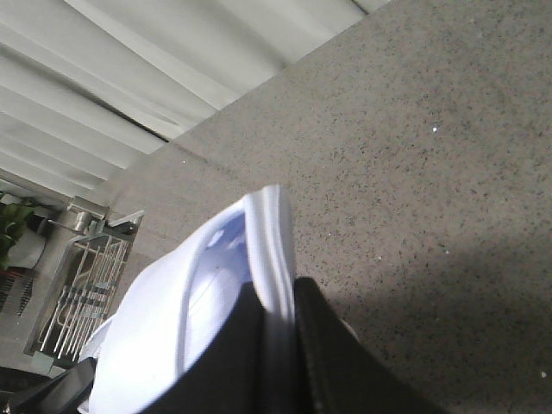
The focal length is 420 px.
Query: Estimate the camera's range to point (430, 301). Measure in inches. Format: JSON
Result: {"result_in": 12.8}
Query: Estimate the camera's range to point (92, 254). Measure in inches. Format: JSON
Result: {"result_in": 42.7}
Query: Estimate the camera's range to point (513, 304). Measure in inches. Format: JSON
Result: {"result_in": 11.1}
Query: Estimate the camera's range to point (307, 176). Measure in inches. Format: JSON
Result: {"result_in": 20.4}
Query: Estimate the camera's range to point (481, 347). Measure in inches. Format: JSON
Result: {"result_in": 11.2}
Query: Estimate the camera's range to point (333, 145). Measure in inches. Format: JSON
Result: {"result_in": 19.9}
